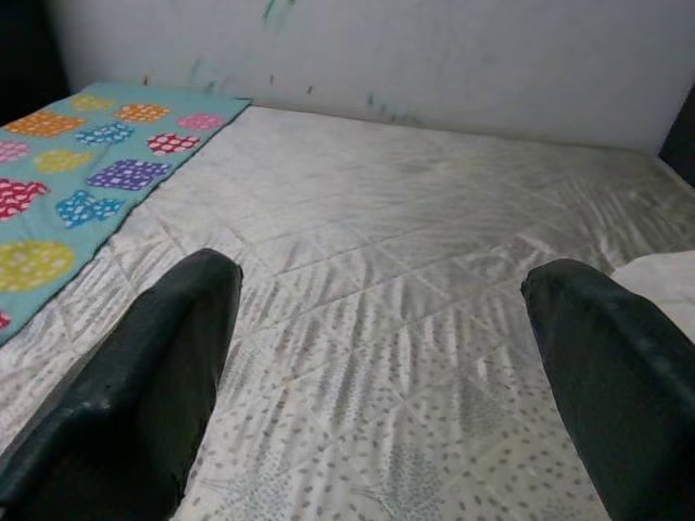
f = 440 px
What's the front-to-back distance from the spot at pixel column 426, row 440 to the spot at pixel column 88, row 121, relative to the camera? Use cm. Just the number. 64.6
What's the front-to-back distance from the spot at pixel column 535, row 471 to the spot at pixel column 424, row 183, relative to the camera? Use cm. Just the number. 54.2
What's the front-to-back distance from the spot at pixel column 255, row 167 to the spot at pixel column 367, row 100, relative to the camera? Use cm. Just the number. 30.2
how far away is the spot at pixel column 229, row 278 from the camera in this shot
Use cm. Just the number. 9.5
